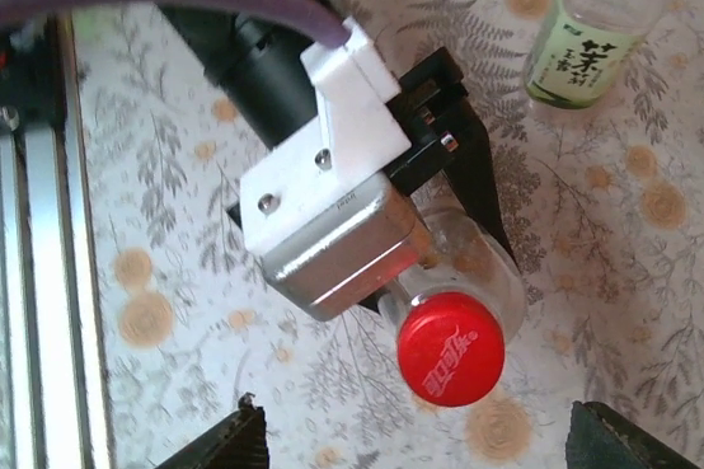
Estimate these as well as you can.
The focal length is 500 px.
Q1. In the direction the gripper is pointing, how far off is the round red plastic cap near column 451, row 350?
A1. About 3.5cm.

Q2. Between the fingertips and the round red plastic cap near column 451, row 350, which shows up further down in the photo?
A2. The fingertips.

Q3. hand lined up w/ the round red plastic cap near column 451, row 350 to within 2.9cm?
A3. Yep.

